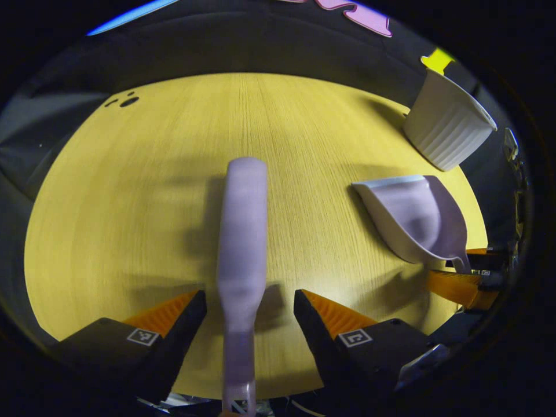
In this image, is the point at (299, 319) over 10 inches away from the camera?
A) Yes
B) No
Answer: B
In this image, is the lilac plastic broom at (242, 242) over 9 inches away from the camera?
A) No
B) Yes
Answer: A
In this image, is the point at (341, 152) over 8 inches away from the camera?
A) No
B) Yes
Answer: B
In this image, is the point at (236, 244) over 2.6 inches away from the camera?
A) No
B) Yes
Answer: B
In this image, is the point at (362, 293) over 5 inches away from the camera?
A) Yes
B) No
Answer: A
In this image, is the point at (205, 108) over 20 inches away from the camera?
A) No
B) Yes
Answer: A
